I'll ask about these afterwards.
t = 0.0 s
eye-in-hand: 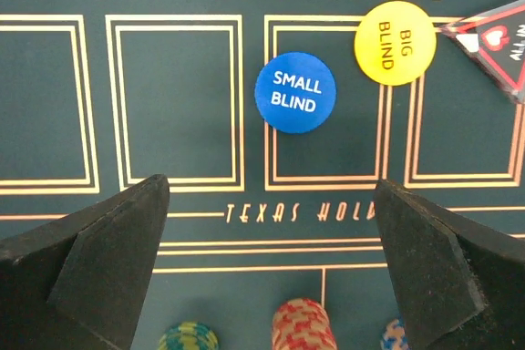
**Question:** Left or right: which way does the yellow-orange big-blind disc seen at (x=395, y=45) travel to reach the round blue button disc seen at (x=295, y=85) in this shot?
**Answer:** left

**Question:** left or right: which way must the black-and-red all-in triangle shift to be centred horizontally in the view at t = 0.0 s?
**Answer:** left

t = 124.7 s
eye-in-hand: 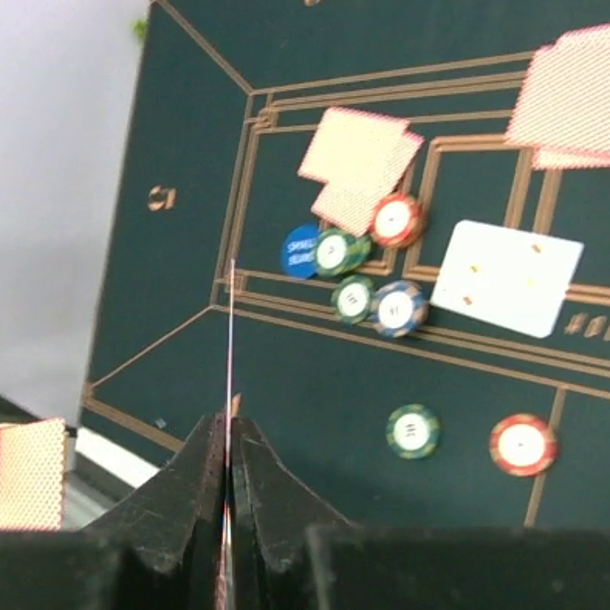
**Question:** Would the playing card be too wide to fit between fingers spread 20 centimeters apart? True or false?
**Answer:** false

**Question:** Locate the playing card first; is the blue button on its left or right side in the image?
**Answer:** left

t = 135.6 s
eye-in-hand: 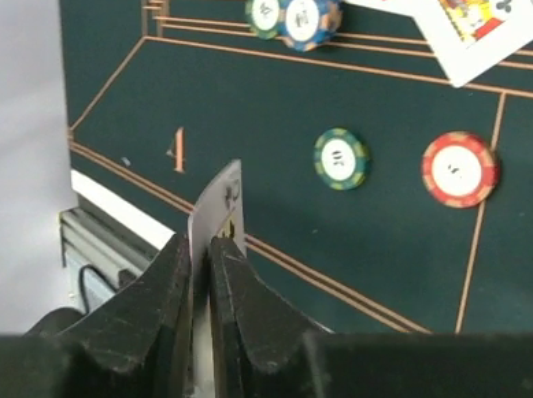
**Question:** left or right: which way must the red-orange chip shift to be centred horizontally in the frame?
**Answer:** left

